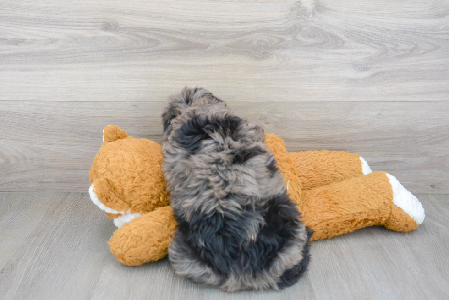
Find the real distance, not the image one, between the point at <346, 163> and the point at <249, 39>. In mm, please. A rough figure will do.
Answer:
around 281 mm
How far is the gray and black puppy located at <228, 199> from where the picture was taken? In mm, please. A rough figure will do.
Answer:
around 571 mm
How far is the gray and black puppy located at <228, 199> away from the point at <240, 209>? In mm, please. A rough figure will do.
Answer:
around 21 mm
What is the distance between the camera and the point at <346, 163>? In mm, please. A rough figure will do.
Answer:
around 756 mm
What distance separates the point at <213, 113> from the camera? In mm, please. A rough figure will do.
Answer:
around 614 mm
